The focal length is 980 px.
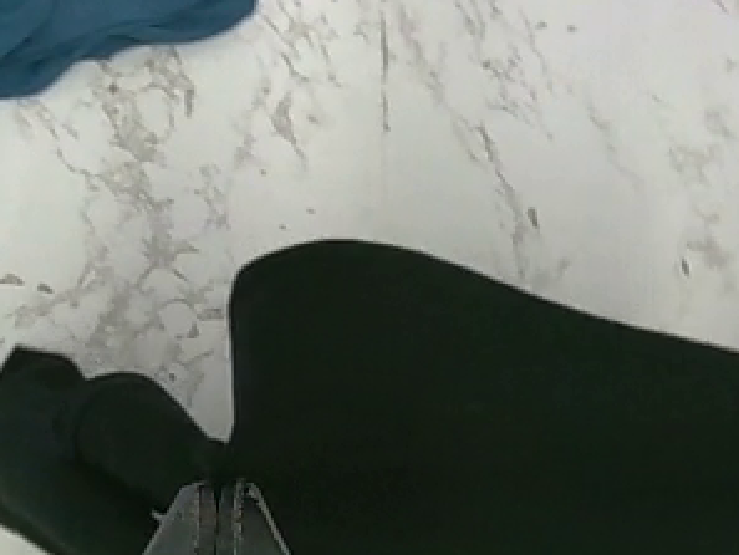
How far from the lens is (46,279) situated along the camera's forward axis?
55.5 centimetres

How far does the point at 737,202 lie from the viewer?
0.785m

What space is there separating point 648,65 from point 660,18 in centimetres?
4.4

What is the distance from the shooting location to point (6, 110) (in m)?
0.570

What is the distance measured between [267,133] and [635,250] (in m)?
0.283

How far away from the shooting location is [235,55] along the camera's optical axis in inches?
25.29

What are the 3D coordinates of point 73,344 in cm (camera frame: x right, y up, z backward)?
(-17.3, -3.9, -55.3)

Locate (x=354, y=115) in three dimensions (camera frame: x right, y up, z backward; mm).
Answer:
(-12, 106, -668)

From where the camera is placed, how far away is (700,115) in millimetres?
791

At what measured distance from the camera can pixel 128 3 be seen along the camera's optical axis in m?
0.590

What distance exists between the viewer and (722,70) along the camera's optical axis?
811 millimetres

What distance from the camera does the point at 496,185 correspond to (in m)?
0.700

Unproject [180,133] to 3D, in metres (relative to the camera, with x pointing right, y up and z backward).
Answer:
(-0.119, 0.090, -0.613)

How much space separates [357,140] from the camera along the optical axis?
664mm

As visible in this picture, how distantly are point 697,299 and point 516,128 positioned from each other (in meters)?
0.184

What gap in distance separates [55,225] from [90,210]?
23 millimetres
